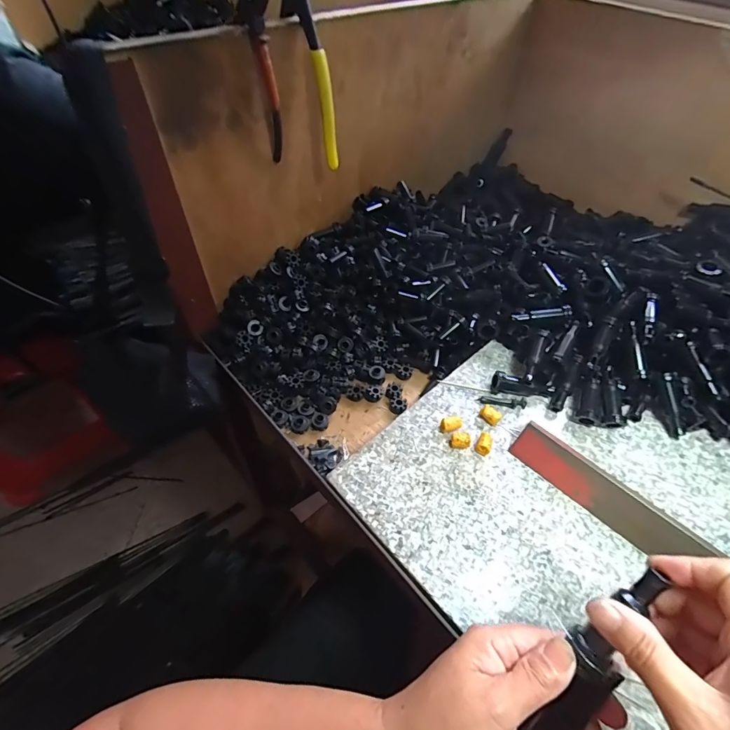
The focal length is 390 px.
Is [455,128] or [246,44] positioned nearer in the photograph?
[246,44]

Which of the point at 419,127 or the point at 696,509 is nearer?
the point at 696,509

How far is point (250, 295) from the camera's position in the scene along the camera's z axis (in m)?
0.478

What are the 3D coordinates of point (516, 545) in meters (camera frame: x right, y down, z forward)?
(0.133, 0.158, 0.346)

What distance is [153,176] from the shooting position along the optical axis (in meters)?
0.331

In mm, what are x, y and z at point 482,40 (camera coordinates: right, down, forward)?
(161, -445, 540)

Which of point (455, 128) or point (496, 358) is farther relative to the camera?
point (455, 128)

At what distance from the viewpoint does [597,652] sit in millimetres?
222

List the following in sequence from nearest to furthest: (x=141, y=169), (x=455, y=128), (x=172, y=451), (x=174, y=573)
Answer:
(x=141, y=169) < (x=455, y=128) < (x=174, y=573) < (x=172, y=451)

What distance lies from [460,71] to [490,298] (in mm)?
332

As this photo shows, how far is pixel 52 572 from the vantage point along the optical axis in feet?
3.494

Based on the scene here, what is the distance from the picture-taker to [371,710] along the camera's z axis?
0.235 meters

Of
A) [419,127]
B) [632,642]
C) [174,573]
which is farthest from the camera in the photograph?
[174,573]

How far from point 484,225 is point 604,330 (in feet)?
0.693

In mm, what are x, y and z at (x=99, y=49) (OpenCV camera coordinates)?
(-179, -213, 266)

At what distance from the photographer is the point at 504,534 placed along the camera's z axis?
1.151ft

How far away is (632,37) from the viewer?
51.7cm

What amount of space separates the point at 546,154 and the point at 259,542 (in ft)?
3.570

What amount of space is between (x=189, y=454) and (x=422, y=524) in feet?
3.400

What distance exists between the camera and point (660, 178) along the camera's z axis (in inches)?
22.33

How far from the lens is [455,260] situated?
51.1 cm

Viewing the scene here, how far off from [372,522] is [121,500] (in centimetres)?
116.1

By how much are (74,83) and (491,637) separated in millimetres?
450
